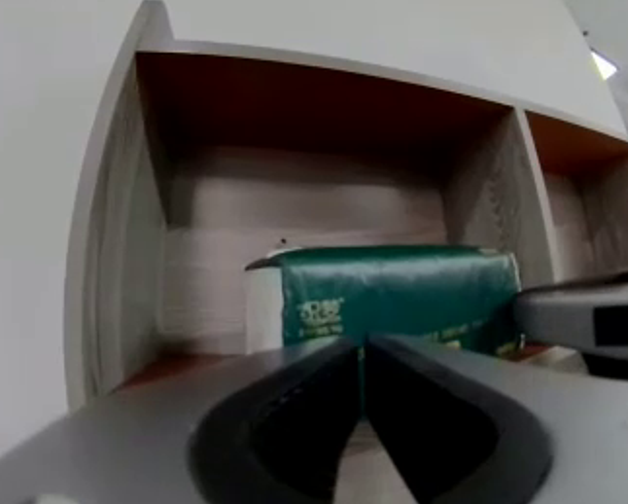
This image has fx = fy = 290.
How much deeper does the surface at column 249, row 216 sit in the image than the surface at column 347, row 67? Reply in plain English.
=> Depth-wise, the surface at column 249, row 216 exceeds the surface at column 347, row 67 by 11.2 centimetres.
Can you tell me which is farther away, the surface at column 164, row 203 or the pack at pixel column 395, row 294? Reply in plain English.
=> Ranking the surface at column 164, row 203 and the pack at pixel column 395, row 294 by depth, the farther comes out as the surface at column 164, row 203.
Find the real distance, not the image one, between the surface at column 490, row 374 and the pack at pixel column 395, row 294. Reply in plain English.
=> The real-world distance between the surface at column 490, row 374 and the pack at pixel column 395, row 294 is approximately 7.5 centimetres.
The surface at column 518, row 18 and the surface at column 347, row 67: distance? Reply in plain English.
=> distance from the surface at column 518, row 18 to the surface at column 347, row 67 is roughly 64.7 centimetres
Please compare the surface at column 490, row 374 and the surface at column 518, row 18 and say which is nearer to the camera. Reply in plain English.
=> When the surface at column 490, row 374 and the surface at column 518, row 18 are compared by distance to the camera, the closer is the surface at column 490, row 374.
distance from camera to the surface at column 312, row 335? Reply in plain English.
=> The surface at column 312, row 335 lies at roughly 13.1 centimetres from the camera.
